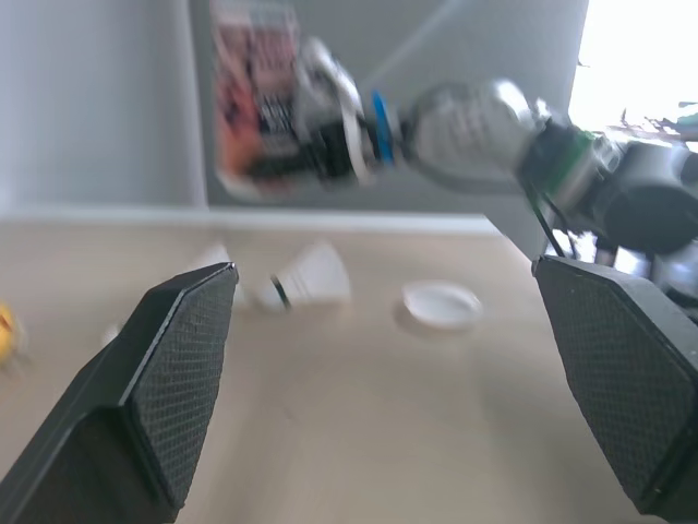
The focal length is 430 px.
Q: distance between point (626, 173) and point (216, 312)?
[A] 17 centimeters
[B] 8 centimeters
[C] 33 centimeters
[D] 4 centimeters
[C] 33 centimeters
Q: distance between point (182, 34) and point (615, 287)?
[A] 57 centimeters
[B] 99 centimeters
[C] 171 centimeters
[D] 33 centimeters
[B] 99 centimeters
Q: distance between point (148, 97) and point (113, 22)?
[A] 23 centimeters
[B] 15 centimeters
[B] 15 centimeters
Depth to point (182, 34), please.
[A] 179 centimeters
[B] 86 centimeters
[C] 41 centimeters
[B] 86 centimeters
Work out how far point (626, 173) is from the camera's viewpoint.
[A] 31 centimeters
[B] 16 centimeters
[A] 31 centimeters
